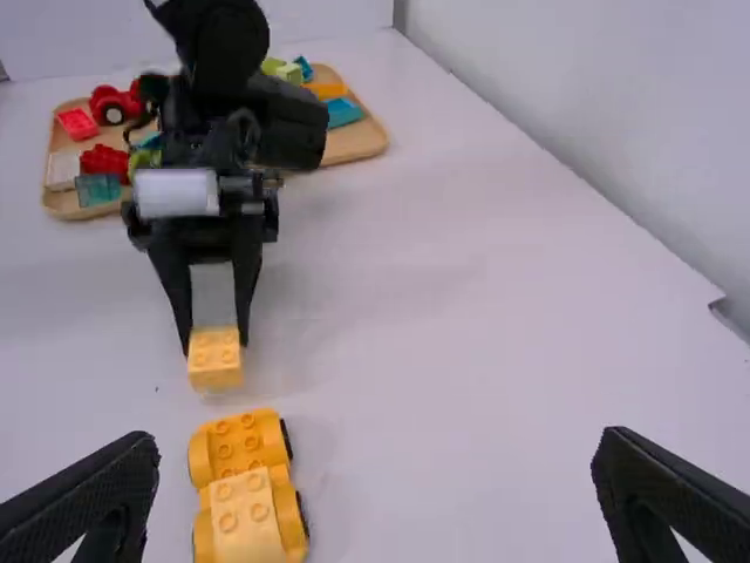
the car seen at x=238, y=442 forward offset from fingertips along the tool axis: 14 centimeters.
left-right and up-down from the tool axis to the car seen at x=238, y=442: Left by 9 centimeters / down by 14 centimeters.
